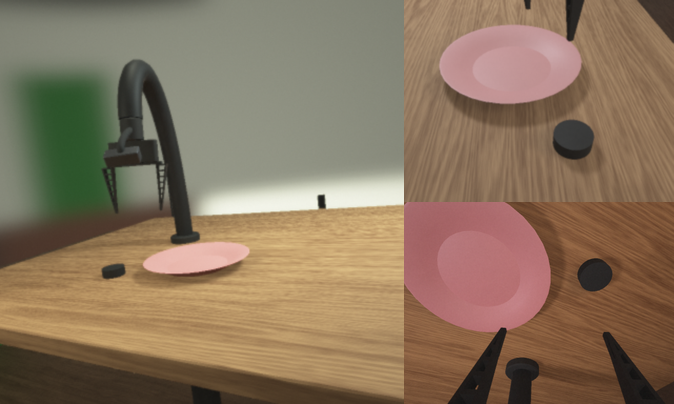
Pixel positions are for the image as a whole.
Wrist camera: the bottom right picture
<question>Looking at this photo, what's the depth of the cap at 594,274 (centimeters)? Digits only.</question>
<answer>23.8</answer>
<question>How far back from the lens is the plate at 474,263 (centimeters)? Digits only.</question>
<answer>24.3</answer>
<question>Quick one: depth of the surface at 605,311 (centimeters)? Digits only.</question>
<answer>30.3</answer>
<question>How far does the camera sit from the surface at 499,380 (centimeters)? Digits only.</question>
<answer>45.5</answer>
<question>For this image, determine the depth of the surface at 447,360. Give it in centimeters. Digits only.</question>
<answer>39.7</answer>
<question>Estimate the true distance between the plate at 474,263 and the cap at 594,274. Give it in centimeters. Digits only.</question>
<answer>19.2</answer>
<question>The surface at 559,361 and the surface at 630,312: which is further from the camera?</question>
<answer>surface at 559,361</answer>
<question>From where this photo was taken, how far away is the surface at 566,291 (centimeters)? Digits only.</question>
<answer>27.7</answer>
